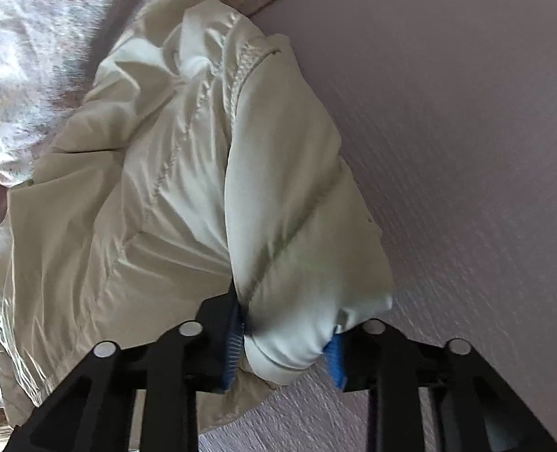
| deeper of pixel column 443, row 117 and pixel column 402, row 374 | pixel column 443, row 117 |
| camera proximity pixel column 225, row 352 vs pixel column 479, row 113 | pixel column 225, row 352 |
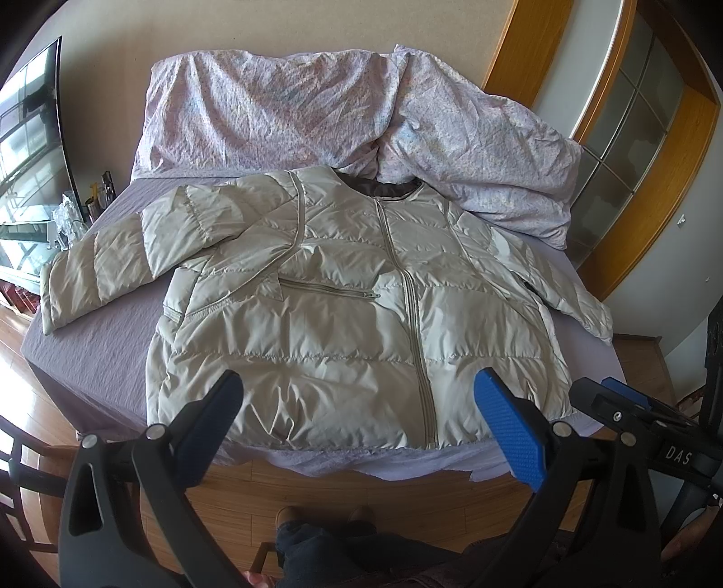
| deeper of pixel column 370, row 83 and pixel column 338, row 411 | pixel column 370, row 83 |
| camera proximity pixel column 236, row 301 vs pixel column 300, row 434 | pixel column 300, row 434 |
